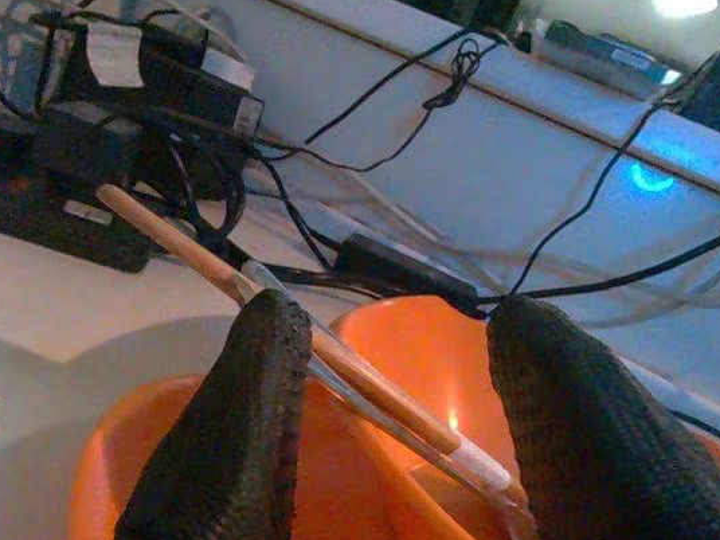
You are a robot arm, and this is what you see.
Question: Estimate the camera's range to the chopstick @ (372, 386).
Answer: 14.7 cm

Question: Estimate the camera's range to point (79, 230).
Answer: 29.9 cm

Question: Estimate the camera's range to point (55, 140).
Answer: 27.5 cm

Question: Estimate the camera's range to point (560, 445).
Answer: 6.9 cm

